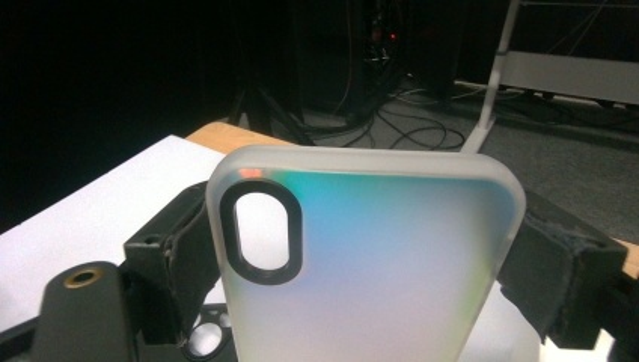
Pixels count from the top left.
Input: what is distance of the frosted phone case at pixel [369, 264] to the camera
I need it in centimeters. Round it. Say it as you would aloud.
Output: Eight centimetres.
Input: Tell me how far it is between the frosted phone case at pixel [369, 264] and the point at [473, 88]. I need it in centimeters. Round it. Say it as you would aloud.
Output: Two hundred eleven centimetres.
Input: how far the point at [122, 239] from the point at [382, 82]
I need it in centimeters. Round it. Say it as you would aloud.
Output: One hundred sixty-two centimetres.
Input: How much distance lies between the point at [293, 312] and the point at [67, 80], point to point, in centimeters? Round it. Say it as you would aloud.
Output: One hundred sixteen centimetres.
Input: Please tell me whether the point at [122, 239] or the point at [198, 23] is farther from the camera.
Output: The point at [198, 23].
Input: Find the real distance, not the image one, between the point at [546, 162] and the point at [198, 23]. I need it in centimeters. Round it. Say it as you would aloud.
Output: One hundred fifty-six centimetres.
